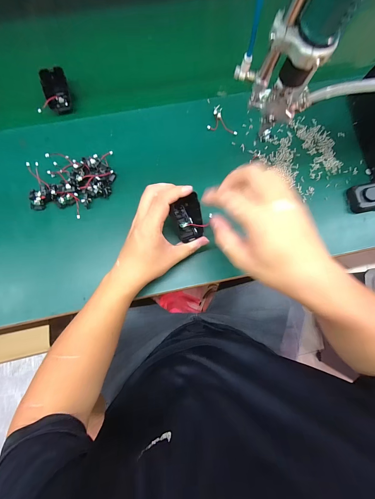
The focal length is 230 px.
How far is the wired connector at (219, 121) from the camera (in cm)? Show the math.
Endpoints: (206, 126), (237, 132)
Real span ≈ 6.0 cm
Apparent span = √((237 − 206)² + (132 − 126)²) = 32 px
Depth = focal length × real span / apparent span = 230 × 6.0 / 32 = 43.1 cm
